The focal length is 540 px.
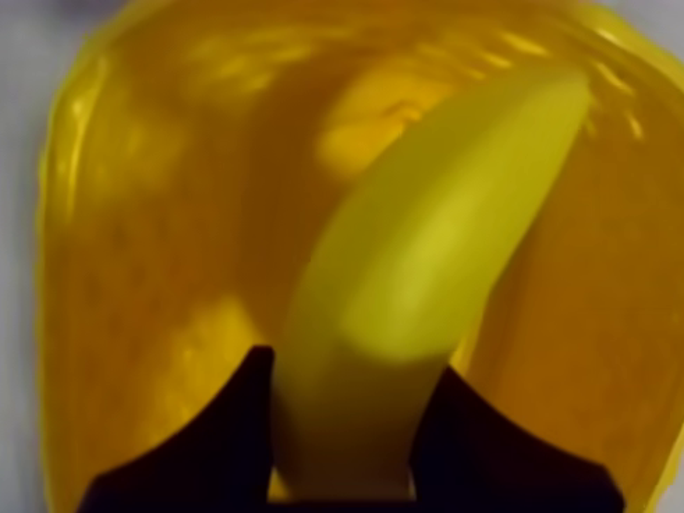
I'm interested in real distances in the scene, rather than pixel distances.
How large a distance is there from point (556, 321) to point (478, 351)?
0.140ft

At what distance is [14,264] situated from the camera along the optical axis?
9.37 inches

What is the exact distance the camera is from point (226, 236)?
0.20 meters

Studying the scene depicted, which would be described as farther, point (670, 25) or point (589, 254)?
point (670, 25)

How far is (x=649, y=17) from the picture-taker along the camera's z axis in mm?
210

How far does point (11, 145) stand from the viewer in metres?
0.23

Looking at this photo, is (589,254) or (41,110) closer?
(589,254)

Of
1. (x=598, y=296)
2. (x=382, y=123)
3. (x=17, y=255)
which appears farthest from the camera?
(x=17, y=255)

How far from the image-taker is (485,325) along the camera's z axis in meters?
0.23

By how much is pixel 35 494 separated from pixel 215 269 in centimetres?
20.2

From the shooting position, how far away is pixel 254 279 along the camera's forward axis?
214 millimetres

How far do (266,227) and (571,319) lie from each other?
0.402ft

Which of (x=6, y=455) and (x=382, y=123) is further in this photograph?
(x=6, y=455)

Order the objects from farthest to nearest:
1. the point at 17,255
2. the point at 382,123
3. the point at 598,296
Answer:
the point at 17,255 → the point at 382,123 → the point at 598,296

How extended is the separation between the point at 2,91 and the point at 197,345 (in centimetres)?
16.5

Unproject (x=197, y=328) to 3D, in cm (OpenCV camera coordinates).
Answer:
(-5.6, 2.8, 20.2)

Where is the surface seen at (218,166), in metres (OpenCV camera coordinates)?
(-0.045, -0.033, 0.191)

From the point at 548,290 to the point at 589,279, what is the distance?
0.02 metres

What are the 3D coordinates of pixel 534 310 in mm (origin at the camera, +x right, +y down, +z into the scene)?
(78, 22, 209)

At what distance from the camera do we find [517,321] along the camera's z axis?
215 millimetres

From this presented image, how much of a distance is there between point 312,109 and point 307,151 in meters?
0.02

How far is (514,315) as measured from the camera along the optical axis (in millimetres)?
217

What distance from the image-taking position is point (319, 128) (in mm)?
200
